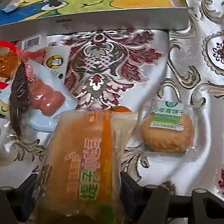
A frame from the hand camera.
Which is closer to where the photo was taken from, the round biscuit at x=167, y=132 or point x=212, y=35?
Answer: the round biscuit at x=167, y=132
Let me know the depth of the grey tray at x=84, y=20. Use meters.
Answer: 0.302 meters
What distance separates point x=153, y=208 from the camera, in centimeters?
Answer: 7.8 centimeters
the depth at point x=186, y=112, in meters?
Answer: 0.215 meters
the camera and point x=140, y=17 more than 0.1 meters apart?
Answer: yes
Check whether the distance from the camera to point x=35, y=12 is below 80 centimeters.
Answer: yes
